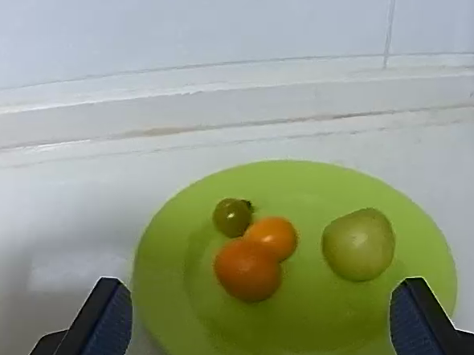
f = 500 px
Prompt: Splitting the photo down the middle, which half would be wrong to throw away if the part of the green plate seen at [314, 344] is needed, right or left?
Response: Right.

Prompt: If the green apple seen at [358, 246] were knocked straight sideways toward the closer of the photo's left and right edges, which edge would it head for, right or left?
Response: Right.

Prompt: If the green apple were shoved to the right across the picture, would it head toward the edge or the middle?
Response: The edge.

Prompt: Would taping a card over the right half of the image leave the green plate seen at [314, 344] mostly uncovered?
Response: No.

